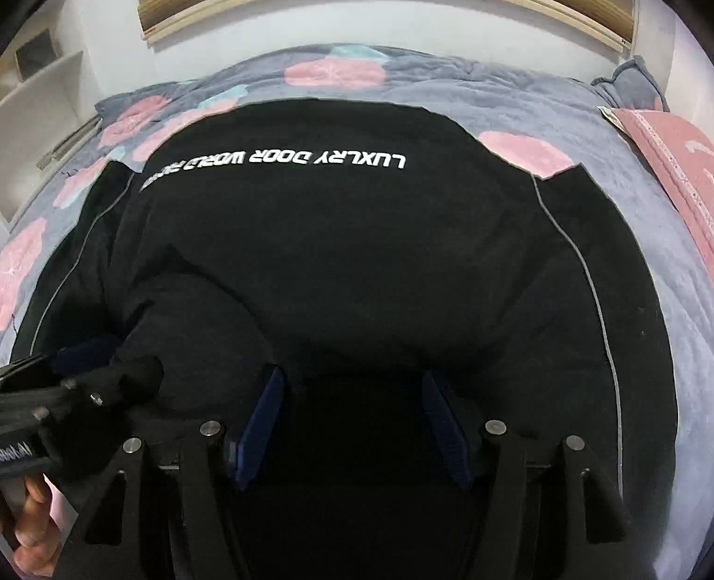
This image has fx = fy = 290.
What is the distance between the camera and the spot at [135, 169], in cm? 33.5cm
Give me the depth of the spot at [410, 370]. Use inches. 4.6in
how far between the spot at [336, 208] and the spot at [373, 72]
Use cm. 55.0cm
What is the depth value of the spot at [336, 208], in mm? 124mm
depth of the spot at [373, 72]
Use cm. 47.4cm
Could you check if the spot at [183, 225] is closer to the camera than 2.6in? No
